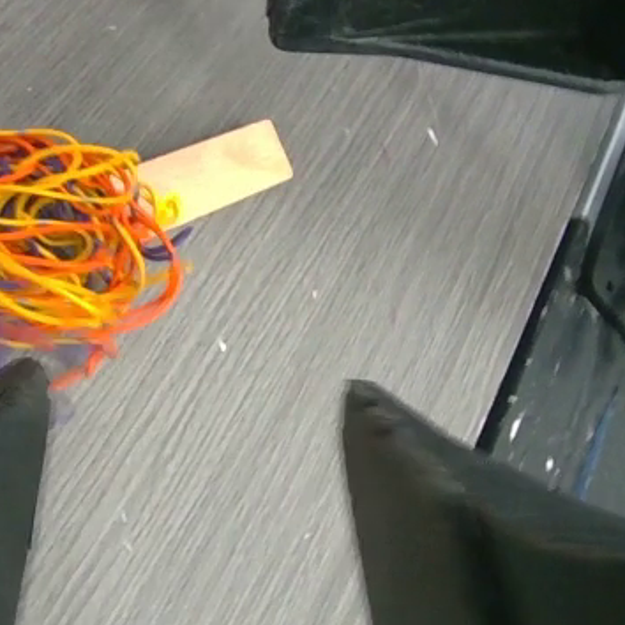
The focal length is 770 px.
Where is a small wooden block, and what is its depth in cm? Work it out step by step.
Location: (232, 166)
Opposite edges: (203, 142), (229, 204)
Size in the image = sqrt((229 - 203)^2 + (204 - 142)^2) = 67 px
Actual size: about 2.4 cm
Depth = focal length * actual size / size in the image = 770 * 2.4 / 67 = 27.6 cm
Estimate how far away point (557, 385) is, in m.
0.376
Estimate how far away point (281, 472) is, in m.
0.284
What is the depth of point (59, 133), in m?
0.238
